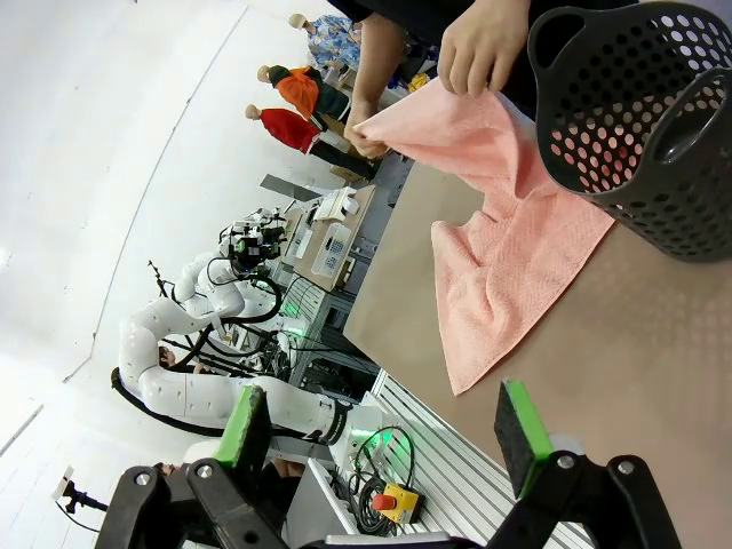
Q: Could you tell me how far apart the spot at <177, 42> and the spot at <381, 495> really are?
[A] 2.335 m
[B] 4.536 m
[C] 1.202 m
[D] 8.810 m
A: B
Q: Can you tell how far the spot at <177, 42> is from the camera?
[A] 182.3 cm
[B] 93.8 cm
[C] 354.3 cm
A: C
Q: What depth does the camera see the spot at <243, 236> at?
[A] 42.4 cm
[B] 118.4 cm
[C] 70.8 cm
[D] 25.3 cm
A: B
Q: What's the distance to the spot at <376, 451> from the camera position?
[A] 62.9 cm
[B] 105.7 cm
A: B
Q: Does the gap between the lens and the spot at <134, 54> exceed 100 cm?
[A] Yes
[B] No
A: A
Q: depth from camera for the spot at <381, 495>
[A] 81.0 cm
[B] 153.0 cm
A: A
